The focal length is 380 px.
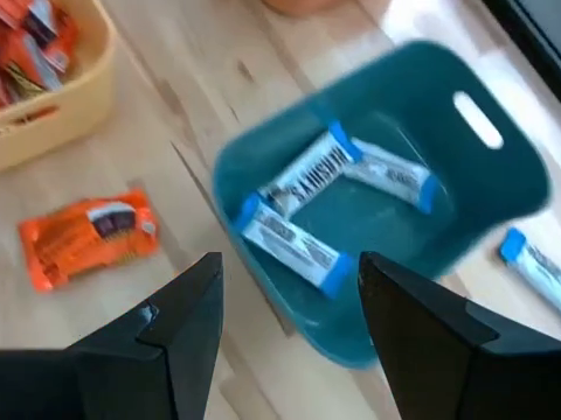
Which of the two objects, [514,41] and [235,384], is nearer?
[235,384]

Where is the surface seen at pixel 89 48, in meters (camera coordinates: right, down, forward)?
(-0.140, -0.119, 0.271)

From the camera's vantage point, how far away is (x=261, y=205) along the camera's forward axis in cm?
26.9

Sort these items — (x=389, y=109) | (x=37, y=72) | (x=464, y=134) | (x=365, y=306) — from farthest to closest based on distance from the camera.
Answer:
(x=389, y=109) → (x=464, y=134) → (x=37, y=72) → (x=365, y=306)

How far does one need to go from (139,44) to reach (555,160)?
0.388 meters

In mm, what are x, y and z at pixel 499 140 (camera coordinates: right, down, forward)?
(159, -51, 281)

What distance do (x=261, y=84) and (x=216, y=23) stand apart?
6.7 centimetres

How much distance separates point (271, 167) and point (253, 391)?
0.155 m

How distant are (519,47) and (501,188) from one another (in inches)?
8.20

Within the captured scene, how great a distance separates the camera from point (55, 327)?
235 mm

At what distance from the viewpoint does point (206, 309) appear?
7.8cm

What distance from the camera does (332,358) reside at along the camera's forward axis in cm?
19.0

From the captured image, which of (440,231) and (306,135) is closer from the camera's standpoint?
(306,135)

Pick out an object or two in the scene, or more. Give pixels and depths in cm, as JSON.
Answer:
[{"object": "blue candy", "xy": [302, 181], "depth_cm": 28.2}, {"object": "teal basket", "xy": [501, 191], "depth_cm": 27.7}]

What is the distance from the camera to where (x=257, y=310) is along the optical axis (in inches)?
10.53

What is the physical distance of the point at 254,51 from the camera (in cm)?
32.3

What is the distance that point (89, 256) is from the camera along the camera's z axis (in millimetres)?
236

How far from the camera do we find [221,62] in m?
0.313
